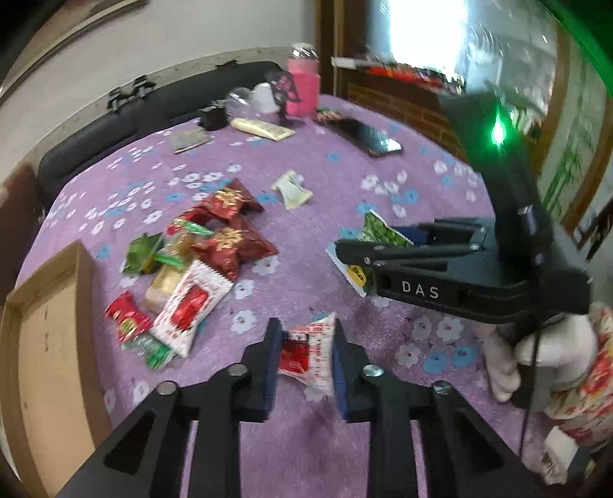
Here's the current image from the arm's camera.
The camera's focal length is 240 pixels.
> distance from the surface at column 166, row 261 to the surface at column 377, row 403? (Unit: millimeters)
Approx. 195 millimeters
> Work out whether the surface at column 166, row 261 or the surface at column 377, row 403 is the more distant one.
The surface at column 166, row 261
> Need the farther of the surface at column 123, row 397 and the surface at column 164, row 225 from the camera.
The surface at column 164, row 225
